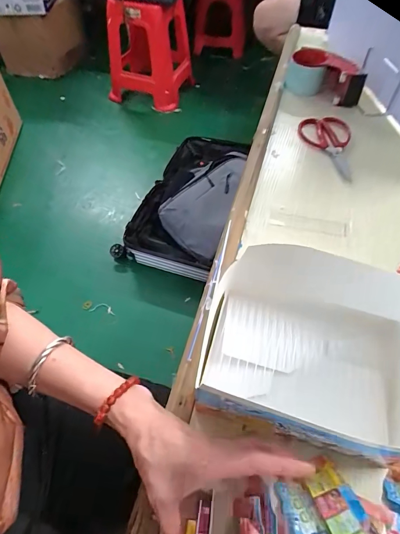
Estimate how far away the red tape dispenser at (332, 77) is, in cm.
71.7
